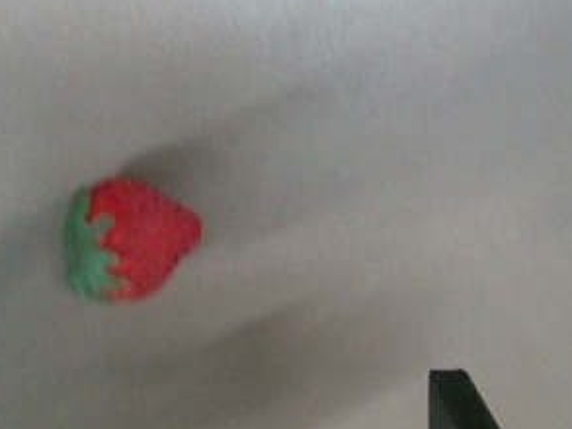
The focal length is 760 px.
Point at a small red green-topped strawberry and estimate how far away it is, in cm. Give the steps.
Location: (127, 234)
Edge pixels: (88, 294), (155, 189)
Apparent size = √((155 - 88)² + (294 - 189)²) = 125 px
True size ≈ 3.1 cm
Depth = focal length × true size / apparent size = 760 × 3.1 / 125 = 18.8 cm
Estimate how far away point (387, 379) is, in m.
0.23
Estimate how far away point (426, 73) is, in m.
0.22
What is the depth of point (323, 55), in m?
0.22
